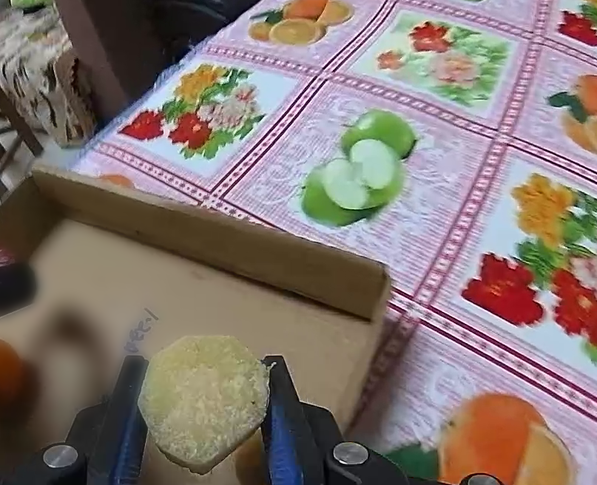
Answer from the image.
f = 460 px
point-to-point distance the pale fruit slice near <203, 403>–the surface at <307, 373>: 9cm.
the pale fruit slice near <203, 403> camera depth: 10cm.
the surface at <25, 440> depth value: 16cm.
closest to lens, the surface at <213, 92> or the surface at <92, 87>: The surface at <213, 92>.
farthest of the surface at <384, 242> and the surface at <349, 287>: The surface at <384, 242>.
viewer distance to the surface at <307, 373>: 18cm.
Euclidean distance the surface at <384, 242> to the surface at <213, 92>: 17cm.
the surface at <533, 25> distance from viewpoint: 29cm.
